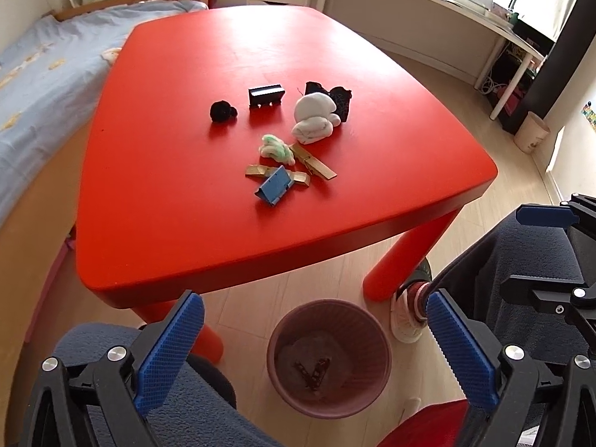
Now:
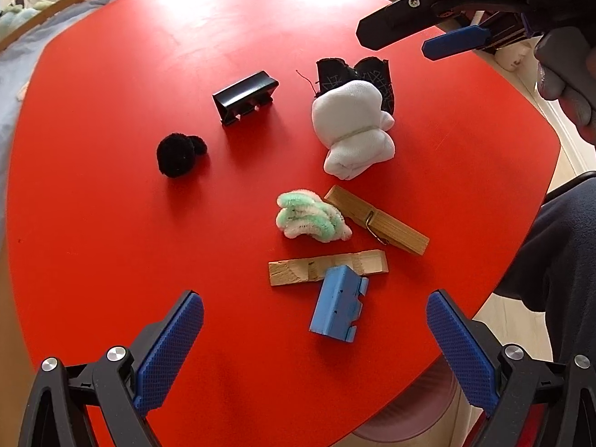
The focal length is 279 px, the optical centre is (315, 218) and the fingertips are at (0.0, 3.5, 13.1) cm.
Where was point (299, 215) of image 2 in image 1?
[269, 144]
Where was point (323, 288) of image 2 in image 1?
[269, 176]
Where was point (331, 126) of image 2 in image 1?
[300, 112]
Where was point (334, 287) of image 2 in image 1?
[273, 173]
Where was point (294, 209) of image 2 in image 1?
[268, 141]
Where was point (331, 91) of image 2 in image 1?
[305, 95]
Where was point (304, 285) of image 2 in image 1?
[261, 178]
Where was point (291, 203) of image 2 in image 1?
[267, 138]
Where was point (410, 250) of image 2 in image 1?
[322, 176]
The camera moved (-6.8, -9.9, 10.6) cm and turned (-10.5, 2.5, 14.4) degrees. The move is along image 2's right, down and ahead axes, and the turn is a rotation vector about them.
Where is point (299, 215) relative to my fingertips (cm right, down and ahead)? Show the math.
Same point in image 1: (269, 144)
Lens distortion: small
With the camera's turn undone = (269, 144) rotated by (10.5, -2.5, -14.4) degrees = (228, 102)
Parallax in y = 102 - 215 = -113 px
Pixels from centre = 102 - 218 = -116 px
Depth = (focal length · move down - pixels from centre · move ahead) / parallax = (279 · (-9.9) - (-116) · 10.6) / (-113) = (-2762.1 - (-1229.6)) / (-113) = -1532.5 / (-113) = 13.6 cm
Right of the camera = (x - centre x) · depth / focal length = (299 - 315) · 13.6 / 279 = -0.8 cm
Down from the camera = (y - centre y) · depth / focal length = (215 - 218) · 13.6 / 279 = -0.1 cm
Offset = (right, down, depth) - fingertips = (-0.8, -0.1, 13.6) - (0.0, 3.5, 13.1) = (-0.8, -3.6, 0.5) cm
Between the fingers? no
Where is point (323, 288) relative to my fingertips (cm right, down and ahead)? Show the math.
Same point in image 1: (269, 176)
Lens distortion: small
With the camera's turn undone = (269, 176) rotated by (10.5, -2.5, -14.4) degrees = (238, 137)
Parallax in y = 137 - 288 = -151 px
Pixels from centre = 137 - 218 = -81 px
Depth = (focal length · move down - pixels from centre · move ahead) / parallax = (279 · (-9.9) - (-81) · 10.6) / (-151) = (-2762.1 - (-858.6)) / (-151) = -1903.5 / (-151) = 12.6 cm
Right of the camera = (x - centre x) · depth / focal length = (323 - 315) · 12.6 / 279 = 0.4 cm
Down from the camera = (y - centre y) · depth / focal length = (288 - 218) · 12.6 / 279 = 3.2 cm
Offset = (right, down, depth) - fingertips = (0.4, 3.2, 12.6) - (0.0, 3.5, 13.1) = (0.4, -0.3, -0.5) cm
Between the fingers? yes
